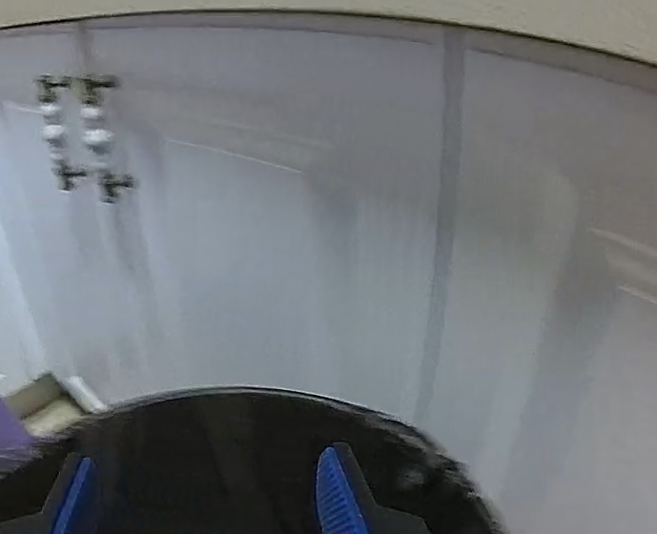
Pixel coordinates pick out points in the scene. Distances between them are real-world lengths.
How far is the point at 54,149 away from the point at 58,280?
11.13 inches

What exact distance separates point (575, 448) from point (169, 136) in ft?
1.165

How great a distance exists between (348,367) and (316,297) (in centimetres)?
5.5

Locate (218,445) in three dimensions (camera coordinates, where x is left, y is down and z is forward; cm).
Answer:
(5.8, 9.8, 30.6)

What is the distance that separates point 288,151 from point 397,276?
3.98 inches

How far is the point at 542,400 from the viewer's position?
0.988 feet

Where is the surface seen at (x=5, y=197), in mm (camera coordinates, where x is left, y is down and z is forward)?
(460, -109, 751)

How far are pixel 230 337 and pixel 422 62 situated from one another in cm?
30.3

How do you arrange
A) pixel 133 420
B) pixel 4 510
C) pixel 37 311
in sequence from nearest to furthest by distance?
pixel 4 510
pixel 133 420
pixel 37 311

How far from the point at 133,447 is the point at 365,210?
7.36 inches

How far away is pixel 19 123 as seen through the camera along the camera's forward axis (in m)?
0.606

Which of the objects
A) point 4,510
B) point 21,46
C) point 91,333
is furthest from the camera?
point 91,333

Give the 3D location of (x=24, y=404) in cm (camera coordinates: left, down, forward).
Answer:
(54.3, 24.6, 93.3)

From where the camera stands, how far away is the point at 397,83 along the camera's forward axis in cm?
28.8

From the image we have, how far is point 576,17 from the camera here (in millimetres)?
188

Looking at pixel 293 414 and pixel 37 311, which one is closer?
pixel 293 414

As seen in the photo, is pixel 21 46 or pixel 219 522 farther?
pixel 21 46

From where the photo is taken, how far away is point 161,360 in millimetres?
603

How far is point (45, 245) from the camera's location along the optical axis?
70.9 cm

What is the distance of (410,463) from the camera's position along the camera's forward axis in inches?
10.49

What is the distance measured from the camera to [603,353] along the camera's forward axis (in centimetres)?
26.6

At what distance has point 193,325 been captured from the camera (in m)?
0.528

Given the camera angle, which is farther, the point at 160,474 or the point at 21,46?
the point at 21,46
